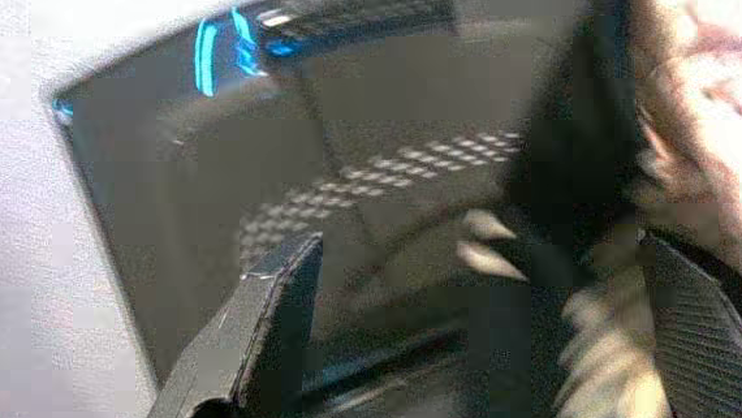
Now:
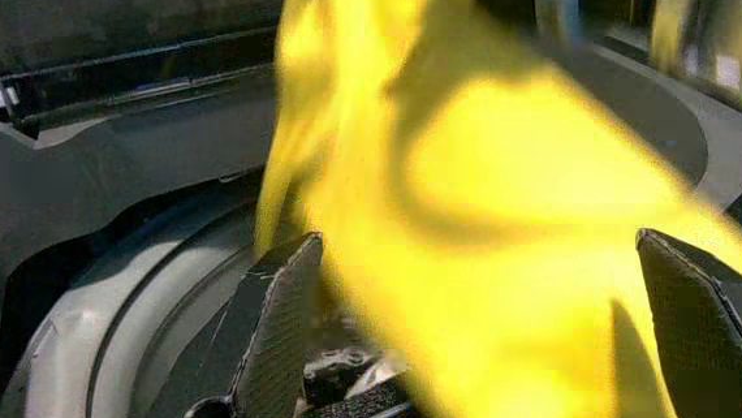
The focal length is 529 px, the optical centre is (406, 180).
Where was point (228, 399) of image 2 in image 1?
on the gripper
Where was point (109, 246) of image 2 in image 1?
out of view
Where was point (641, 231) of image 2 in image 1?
out of view
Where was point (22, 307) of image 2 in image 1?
out of view
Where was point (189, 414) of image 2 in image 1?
on the gripper
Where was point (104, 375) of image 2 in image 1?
out of view
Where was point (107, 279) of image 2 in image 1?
out of view
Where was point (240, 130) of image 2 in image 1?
out of view
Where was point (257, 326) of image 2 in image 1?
on the gripper
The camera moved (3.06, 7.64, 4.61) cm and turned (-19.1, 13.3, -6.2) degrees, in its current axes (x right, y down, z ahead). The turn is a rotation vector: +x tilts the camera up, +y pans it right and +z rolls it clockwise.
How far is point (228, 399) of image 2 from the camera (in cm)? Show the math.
In image 1: it moves with the camera, so can't triangulate
Estimated depth: about 6.5 cm
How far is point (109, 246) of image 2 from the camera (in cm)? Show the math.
In image 1: out of view, so can't triangulate
Estimated depth: about 39.5 cm
